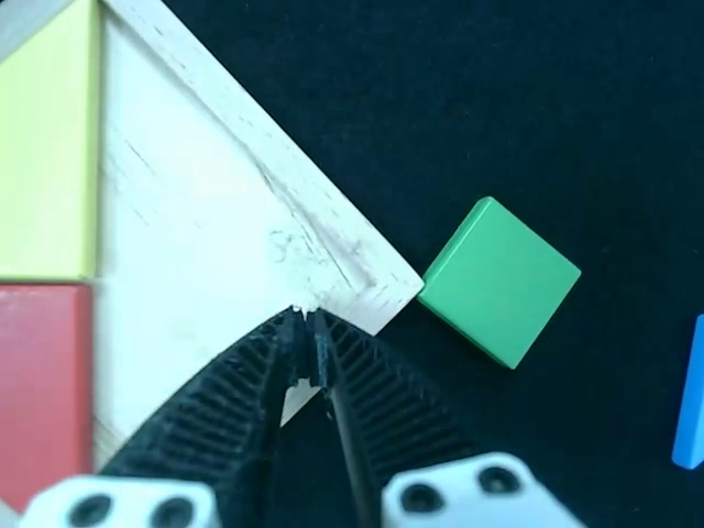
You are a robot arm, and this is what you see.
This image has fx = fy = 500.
Q: Range to the green square @ <502, 281>? [cm] Just the number.
A: 14.2
Q: Range to the point at <663, 287>? [cm] Just the number.
A: 15.9
Q: Range to the point at <175, 164>? [cm] Just the number.
A: 13.6
Q: Range to the point at <111, 50>? [cm] Just the number.
A: 13.3
Q: Range to the point at <674, 163>? [cm] Just the number.
A: 15.9
Q: Range to the point at <245, 30>? [cm] Just the number.
A: 13.9
